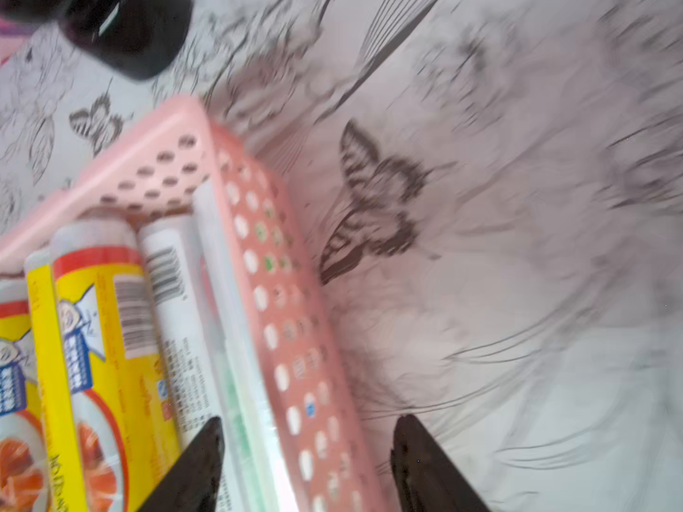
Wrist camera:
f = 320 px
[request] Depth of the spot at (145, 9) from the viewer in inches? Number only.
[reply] 8.2
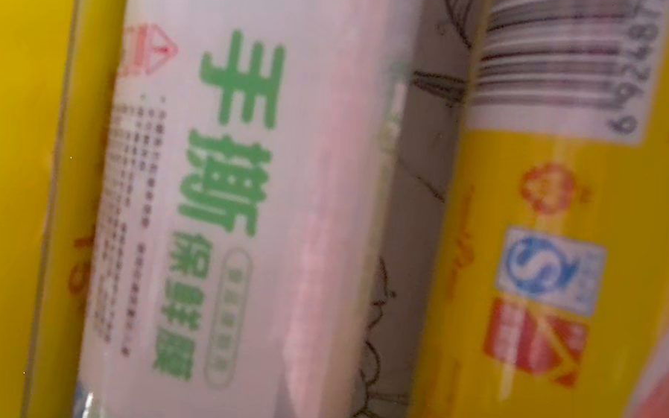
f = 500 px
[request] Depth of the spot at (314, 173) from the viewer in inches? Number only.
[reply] 2.8
